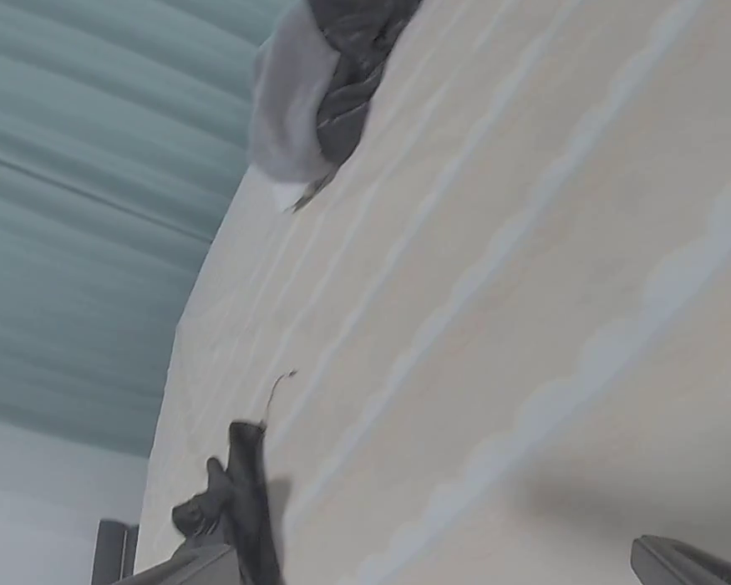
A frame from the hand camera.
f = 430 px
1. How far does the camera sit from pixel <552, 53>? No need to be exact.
19 cm
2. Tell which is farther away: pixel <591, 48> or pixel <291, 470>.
pixel <291, 470>
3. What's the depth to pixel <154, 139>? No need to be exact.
155 cm
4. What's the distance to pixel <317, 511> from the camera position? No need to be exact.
24 cm
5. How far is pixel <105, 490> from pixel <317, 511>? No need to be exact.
272 cm
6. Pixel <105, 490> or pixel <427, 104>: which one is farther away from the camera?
pixel <105, 490>
